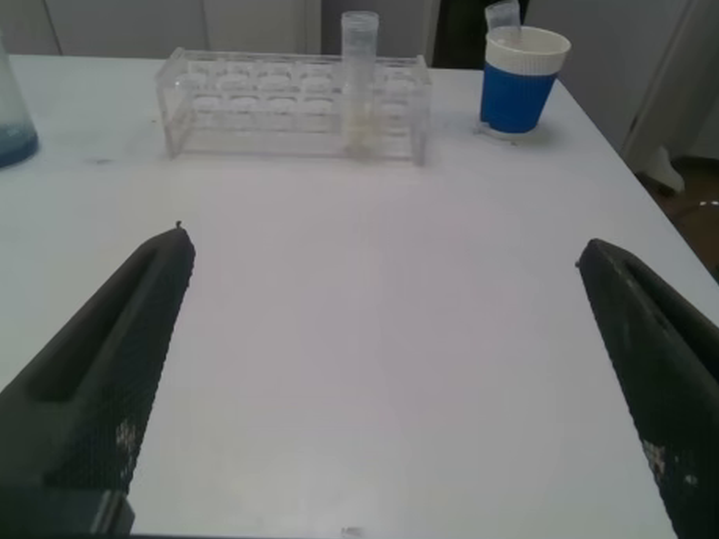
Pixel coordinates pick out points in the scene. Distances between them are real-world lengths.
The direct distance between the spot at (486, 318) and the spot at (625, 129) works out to 1539mm.
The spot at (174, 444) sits 260mm from the camera.
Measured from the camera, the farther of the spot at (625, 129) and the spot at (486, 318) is the spot at (625, 129).
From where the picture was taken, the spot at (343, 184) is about 445mm away.
